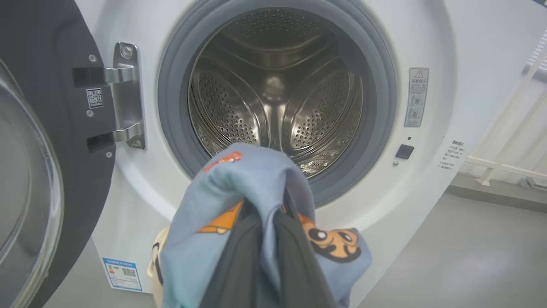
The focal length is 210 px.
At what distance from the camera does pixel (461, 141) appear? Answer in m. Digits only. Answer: 0.306
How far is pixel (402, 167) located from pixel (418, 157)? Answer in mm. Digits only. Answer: 27
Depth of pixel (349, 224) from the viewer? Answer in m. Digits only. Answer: 0.377
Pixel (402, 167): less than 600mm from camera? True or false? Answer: true
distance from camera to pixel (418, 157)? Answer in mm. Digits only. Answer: 324
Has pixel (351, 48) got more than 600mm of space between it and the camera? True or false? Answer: false
